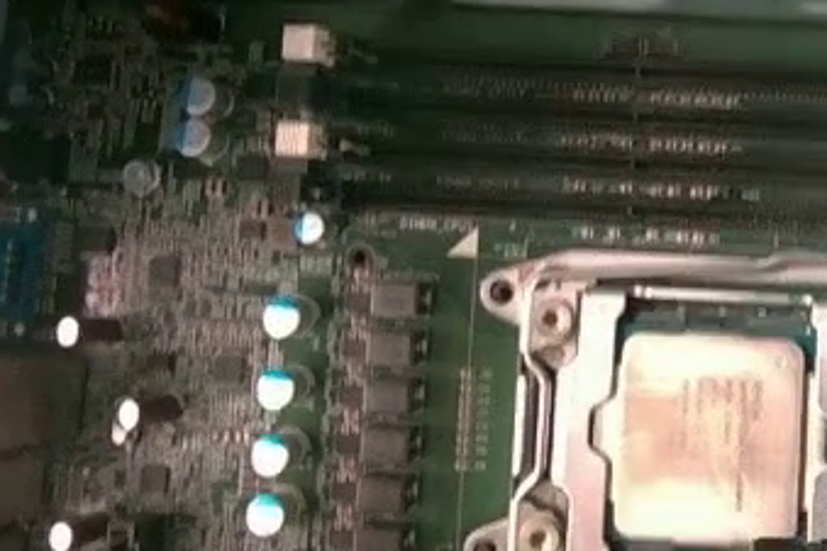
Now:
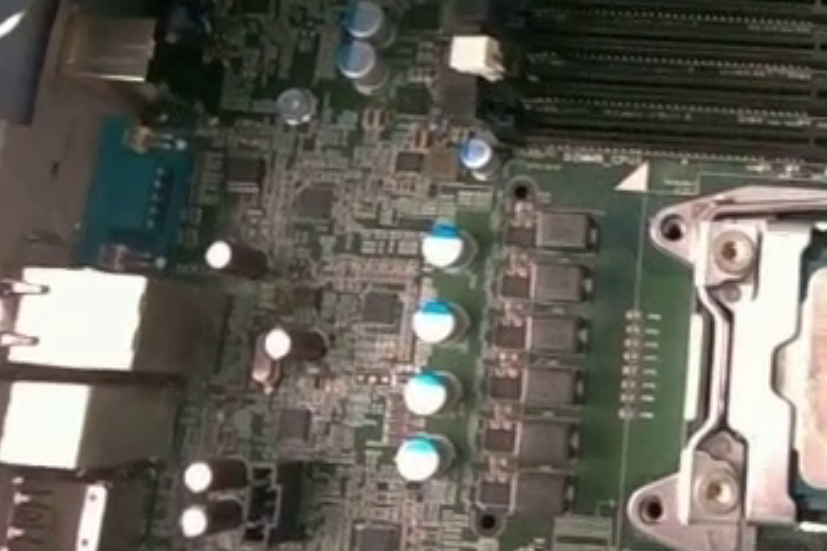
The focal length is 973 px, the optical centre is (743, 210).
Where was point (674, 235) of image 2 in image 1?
[503, 297]
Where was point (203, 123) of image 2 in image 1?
[52, 194]
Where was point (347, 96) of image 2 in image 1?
[190, 166]
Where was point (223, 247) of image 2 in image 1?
[72, 323]
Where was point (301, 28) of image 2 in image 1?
[142, 98]
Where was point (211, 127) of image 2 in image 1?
[60, 198]
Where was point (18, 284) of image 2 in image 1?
out of view
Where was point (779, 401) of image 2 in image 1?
[596, 456]
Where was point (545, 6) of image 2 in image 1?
[373, 80]
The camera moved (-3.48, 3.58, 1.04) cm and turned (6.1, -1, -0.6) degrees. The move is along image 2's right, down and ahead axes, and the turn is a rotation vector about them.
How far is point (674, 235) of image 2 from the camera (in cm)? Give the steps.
In image 1: (503, 297)
Lens distortion: small
Without the rotation = (503, 297) rotated by (-6.1, 1, 0.6) degrees = (516, 400)
Parallax in y = 400 − 235 = 165 px
Pixels from centre = 400 − 210 = 190 px
Depth = (focal length × move down − pixels from centre × move ahead) ÷ parallax = (973 × 3.58 − 190 × 1.04) ÷ 165 = (3483.34 − 197.6) ÷ 165 = 3285.74 ÷ 165 = 19.9 cm
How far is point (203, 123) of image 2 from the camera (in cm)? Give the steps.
In image 1: (52, 194)
Lens distortion: too large to triangulate
Estimated depth ≈ 20.3 cm
